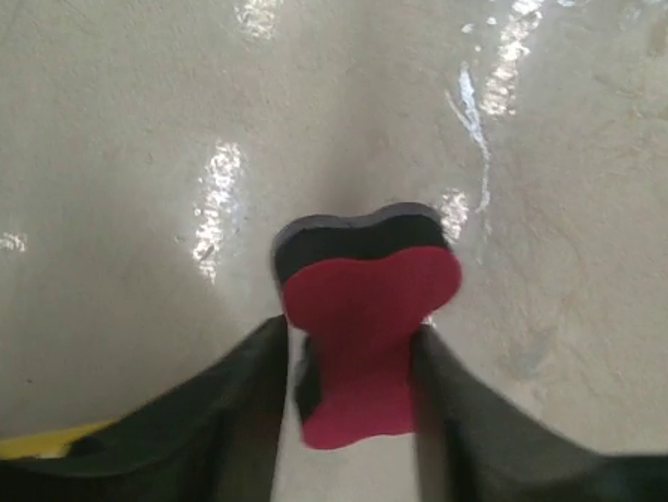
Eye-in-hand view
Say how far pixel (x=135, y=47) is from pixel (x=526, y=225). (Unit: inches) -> Around 5 inches.
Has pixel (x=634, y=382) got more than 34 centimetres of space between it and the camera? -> No.
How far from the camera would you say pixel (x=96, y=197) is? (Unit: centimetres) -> Around 19 centimetres.
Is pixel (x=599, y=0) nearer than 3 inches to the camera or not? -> No.
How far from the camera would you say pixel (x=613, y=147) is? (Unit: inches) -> Around 7 inches.
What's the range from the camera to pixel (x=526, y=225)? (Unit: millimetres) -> Around 192 millimetres.
